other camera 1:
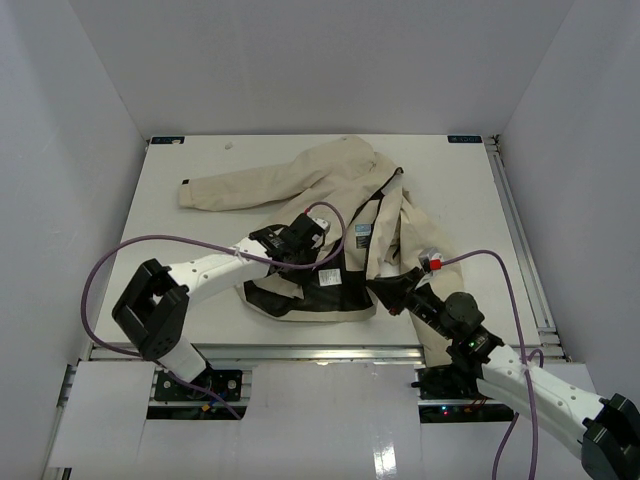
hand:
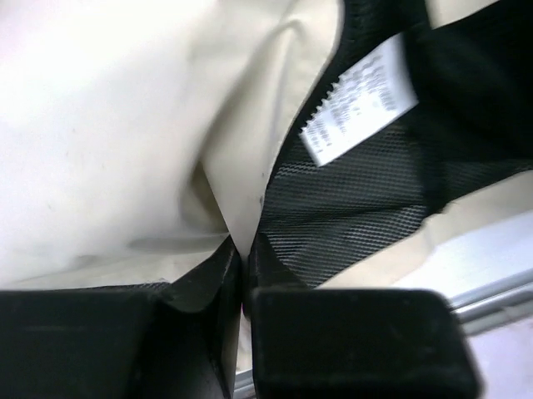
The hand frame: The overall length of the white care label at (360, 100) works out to 6 cm.
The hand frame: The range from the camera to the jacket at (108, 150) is 15 cm.
